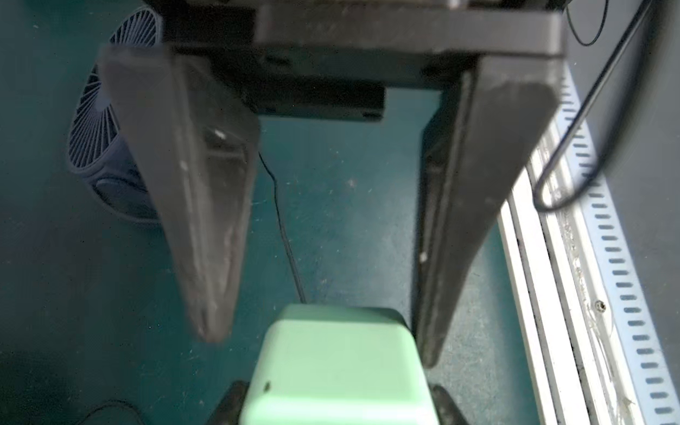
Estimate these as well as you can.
Give me the range from the camera to the spot at (435, 337). Answer in centimetres. Answer in JSON. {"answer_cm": 10.6}
Is the spot at (661, 422) nearer to the point the photo was taken from than the spot at (17, 345)? Answer in JSON. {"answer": false}
Which of the spot at (553, 222) and the spot at (502, 70) is the camera farther from? Answer in JSON. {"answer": "spot at (553, 222)"}
The spot at (435, 337) from the spot at (65, 38), distance, in centimetres? Answer in JSON. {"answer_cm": 44.9}
Depth of the spot at (65, 38) from the viewer, in centimetres? Answer in JSON. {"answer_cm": 36.5}
what is distance between the spot at (17, 345) and the spot at (661, 422)
Answer in centimetres. Answer in JSON. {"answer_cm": 52.3}
